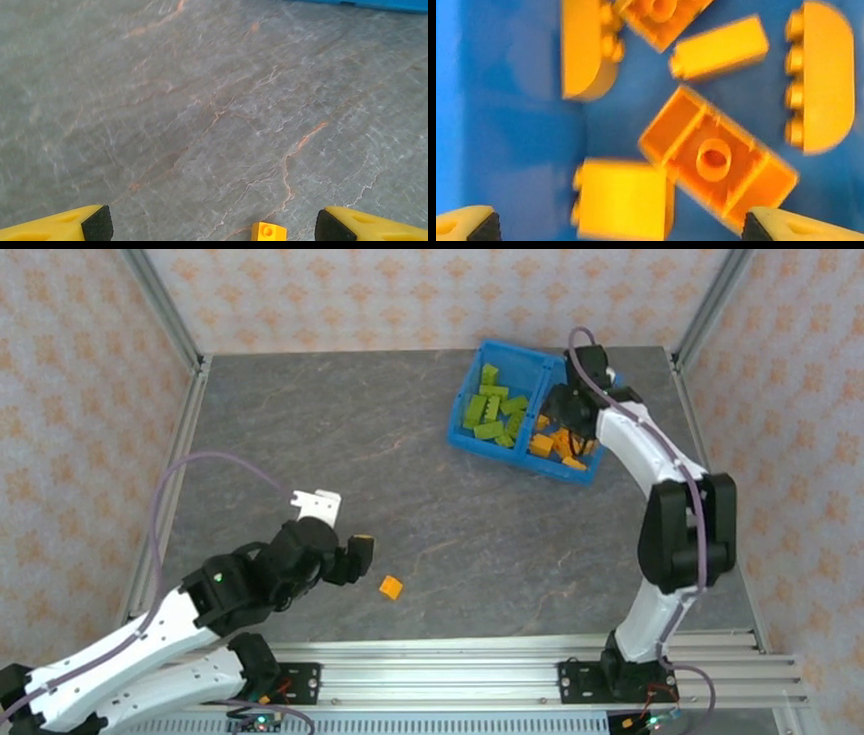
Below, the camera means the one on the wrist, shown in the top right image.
Please find the distance between the blurred orange brick at (621, 202) and the gripper's fingertips.
Answer:
Around 0.098 metres
